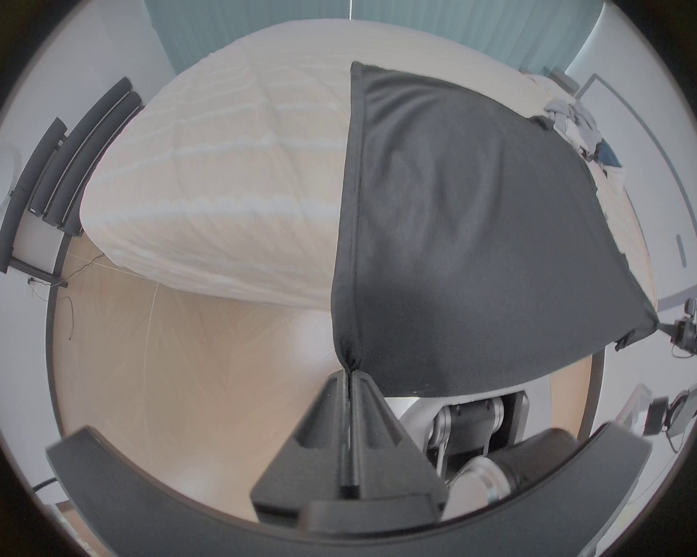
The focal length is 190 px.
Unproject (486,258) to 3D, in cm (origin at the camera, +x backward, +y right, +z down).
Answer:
(-15.2, 13.1, -2.0)

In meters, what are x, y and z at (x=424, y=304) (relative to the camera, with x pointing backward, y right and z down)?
(-0.142, 0.060, 0.020)

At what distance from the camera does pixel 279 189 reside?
5.82 inches

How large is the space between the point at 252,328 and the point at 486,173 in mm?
627

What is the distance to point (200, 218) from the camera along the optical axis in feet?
0.487

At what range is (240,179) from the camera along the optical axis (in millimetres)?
147

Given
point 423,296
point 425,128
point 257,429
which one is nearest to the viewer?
point 423,296

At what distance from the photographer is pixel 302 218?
5.92 inches

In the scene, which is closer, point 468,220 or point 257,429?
point 468,220

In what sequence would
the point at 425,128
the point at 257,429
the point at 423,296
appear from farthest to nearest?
the point at 257,429 → the point at 425,128 → the point at 423,296

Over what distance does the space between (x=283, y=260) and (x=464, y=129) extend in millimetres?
270

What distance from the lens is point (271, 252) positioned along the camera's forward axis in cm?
17.3

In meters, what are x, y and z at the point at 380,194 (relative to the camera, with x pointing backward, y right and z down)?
(-0.147, 0.027, -0.070)

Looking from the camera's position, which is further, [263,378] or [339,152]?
[263,378]

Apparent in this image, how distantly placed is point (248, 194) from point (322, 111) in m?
0.137

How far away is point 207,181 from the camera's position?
0.145m

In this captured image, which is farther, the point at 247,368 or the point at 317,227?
the point at 247,368

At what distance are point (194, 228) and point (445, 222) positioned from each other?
0.793ft

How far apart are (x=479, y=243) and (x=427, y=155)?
10.1cm

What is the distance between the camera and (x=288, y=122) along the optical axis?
16.7 centimetres

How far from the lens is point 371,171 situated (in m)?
0.149

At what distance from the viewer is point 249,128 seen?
0.529 ft

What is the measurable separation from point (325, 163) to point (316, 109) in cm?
9.9
